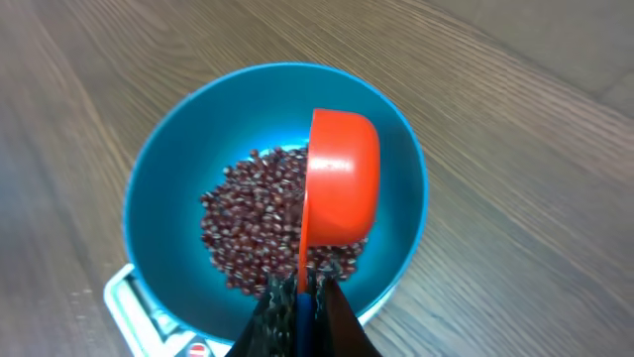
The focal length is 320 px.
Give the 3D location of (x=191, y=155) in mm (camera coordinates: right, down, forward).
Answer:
(-83, -15, 217)

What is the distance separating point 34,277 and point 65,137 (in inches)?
5.66

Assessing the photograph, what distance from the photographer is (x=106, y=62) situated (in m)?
0.38

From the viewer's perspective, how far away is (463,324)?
0.23 metres

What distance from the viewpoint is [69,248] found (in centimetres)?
27.8

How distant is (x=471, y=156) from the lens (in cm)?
28.4

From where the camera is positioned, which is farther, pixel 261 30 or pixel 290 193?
pixel 261 30

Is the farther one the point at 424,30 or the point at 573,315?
the point at 424,30

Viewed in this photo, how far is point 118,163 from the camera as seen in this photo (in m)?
0.31

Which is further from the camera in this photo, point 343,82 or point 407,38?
point 407,38

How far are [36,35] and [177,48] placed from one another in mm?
206

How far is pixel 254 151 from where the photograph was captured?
24.8 centimetres

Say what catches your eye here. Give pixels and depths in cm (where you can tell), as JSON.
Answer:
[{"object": "blue bowl", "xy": [178, 170], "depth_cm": 21.0}, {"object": "red-orange measuring cup", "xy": [341, 178]}]

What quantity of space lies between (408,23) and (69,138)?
389mm

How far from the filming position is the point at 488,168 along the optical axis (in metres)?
0.28

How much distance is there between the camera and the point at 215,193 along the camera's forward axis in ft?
0.77

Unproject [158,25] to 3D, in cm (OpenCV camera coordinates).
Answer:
(-19.6, -19.1, 40.1)

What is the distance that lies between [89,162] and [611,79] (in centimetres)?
49.4
